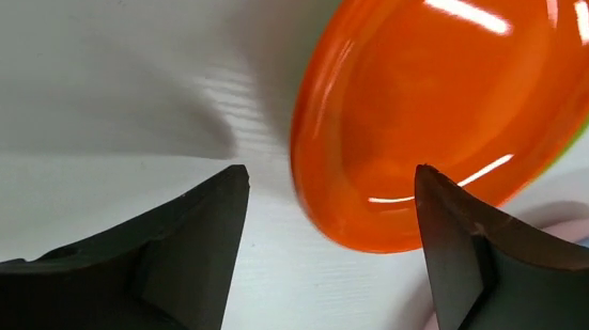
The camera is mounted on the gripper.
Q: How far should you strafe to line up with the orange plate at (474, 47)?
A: 5.7 cm right.
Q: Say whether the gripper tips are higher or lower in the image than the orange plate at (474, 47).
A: Lower.
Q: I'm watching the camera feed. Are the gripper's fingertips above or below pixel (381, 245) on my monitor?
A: Above.
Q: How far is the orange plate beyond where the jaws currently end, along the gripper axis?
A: 4.6 cm.
